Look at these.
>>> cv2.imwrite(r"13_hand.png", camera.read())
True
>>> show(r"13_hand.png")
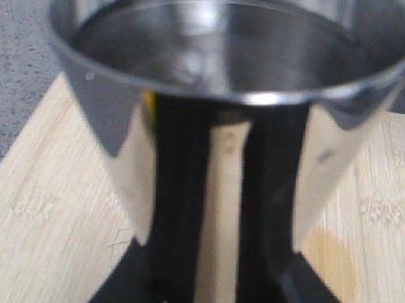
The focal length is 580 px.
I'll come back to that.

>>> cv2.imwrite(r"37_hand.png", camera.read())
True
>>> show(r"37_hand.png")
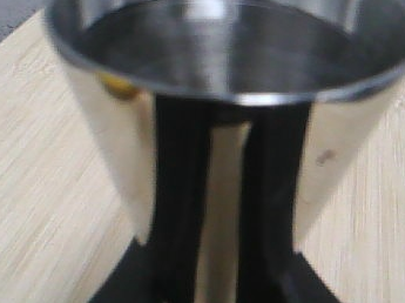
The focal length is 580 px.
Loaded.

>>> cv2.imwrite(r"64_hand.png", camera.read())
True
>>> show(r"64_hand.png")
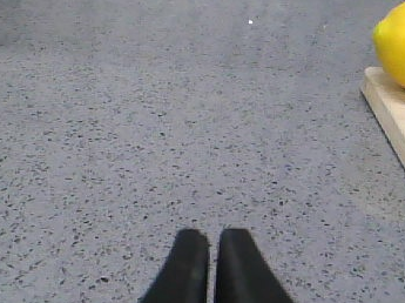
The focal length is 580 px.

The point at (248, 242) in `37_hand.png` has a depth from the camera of 7 cm.
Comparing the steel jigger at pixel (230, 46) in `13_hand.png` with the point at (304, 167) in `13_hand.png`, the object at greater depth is the steel jigger at pixel (230, 46) in `13_hand.png`.
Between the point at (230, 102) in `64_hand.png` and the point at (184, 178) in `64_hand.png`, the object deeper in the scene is the point at (230, 102) in `64_hand.png`.
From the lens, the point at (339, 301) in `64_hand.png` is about 25 cm away.
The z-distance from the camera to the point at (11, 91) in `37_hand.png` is 25 cm.
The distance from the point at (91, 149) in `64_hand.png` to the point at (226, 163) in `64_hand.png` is 8 cm.
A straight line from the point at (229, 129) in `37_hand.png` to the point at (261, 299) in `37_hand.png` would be 4 cm long.
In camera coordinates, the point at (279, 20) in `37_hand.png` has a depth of 10 cm.
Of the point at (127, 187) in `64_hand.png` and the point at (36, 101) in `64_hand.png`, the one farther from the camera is the point at (36, 101) in `64_hand.png`.
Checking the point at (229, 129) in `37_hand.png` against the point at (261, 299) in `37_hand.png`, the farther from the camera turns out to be the point at (261, 299) in `37_hand.png`.
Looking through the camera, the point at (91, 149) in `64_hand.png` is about 33 cm away.
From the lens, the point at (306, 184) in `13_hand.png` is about 7 cm away.
